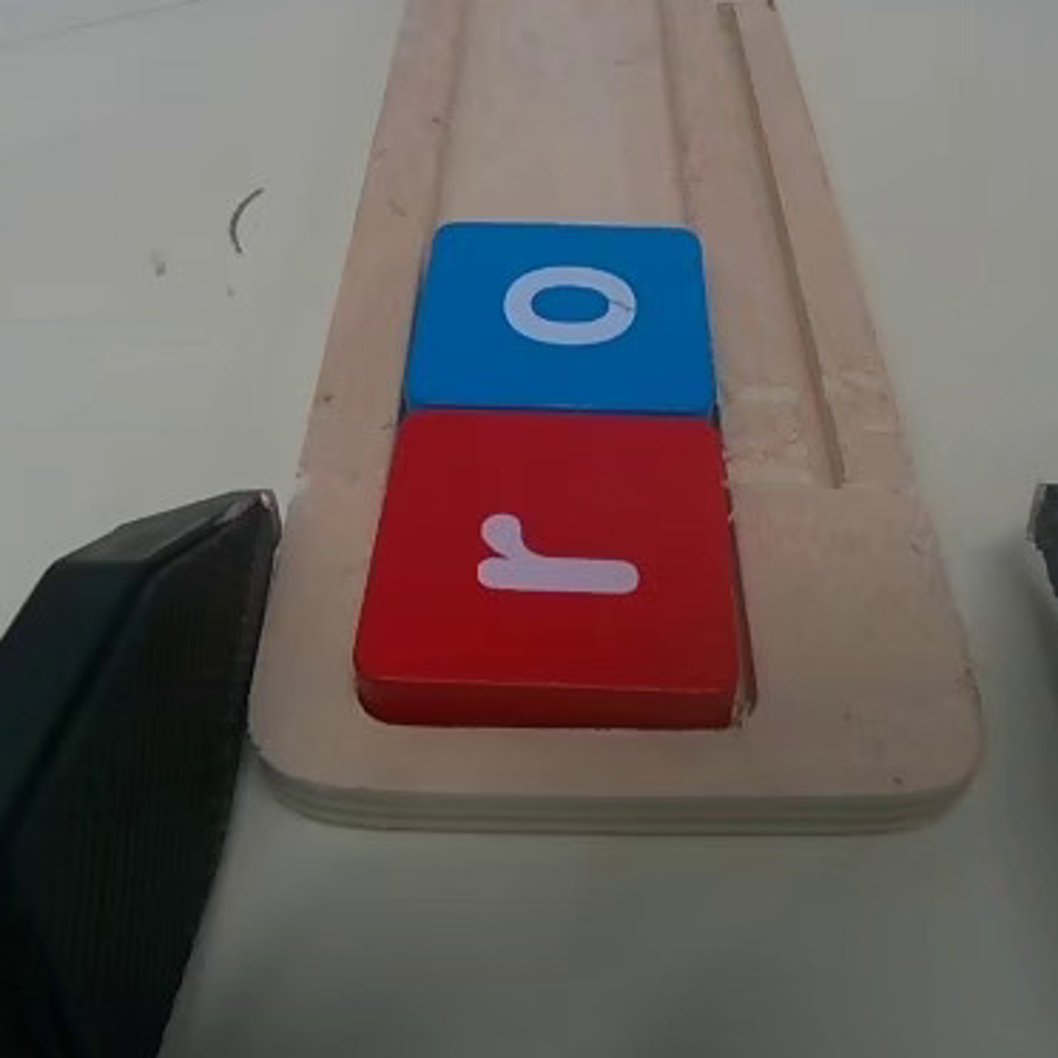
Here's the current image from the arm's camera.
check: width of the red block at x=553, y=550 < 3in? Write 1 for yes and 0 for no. 1
